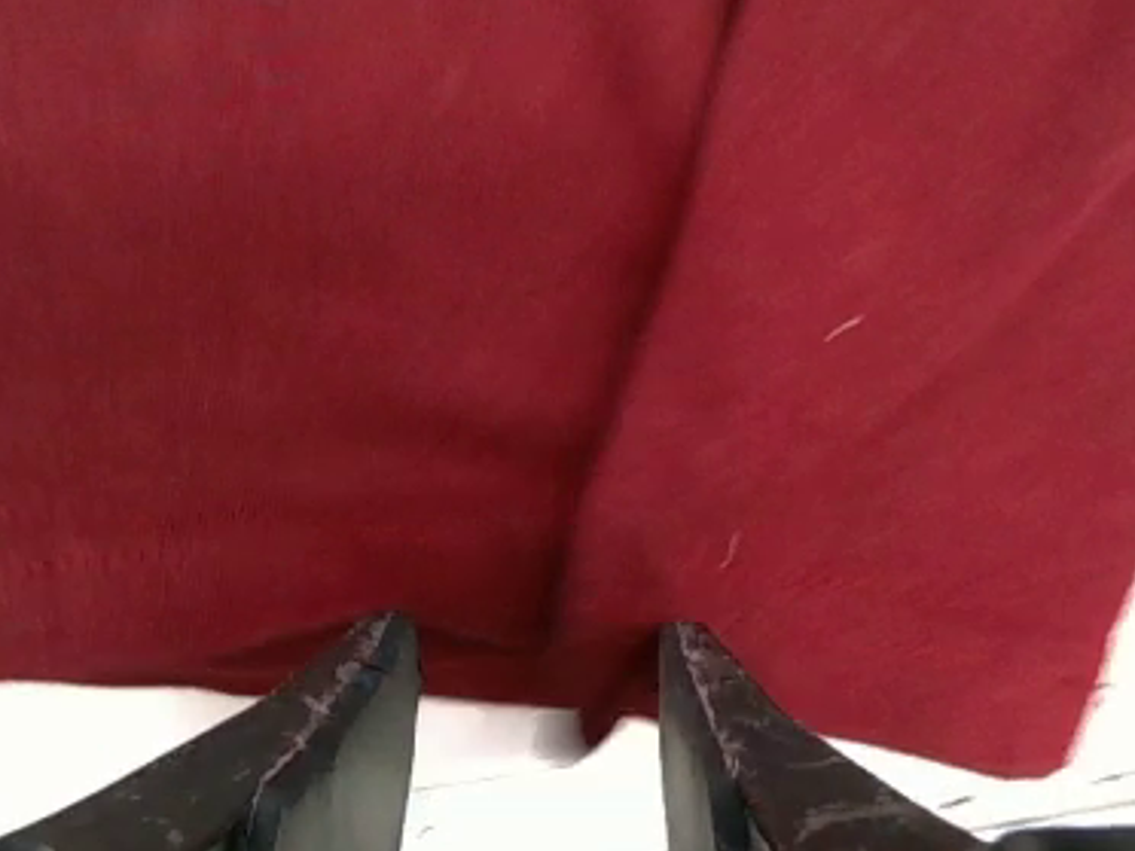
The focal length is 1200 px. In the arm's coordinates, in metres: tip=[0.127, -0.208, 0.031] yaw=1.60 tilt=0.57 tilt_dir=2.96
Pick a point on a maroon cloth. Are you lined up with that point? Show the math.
Maroon cloth: pixel (215, 211)
Spot straight below the gripper: (521, 594)
Offset right in the picture ≈ -0.036 m
Offset up in the picture ≈ 0.052 m
Picture right, in the arm's axes = (cos(yaw), sin(yaw)) = (cos(1.60), sin(1.60)) = (-0.029, 1.000)
Picture up, in the arm's axes = (-sin(yaw), cos(yaw)) = (-1.000, -0.029)
Move = offset right × picture right + offset up × picture up = -0.036 × (-0.029, 1.000) + 0.052 × (-1.000, -0.029) = (-0.051, -0.038) m
Goal = tip + move = (0.127, -0.208) + (-0.051, -0.038) = (0.076, -0.246) m
Length of the move = √((-0.051)² + (-0.038)²) = 0.064 m
Lined up (within 0.02 m)? 0.064 ≥ 0.02, so no
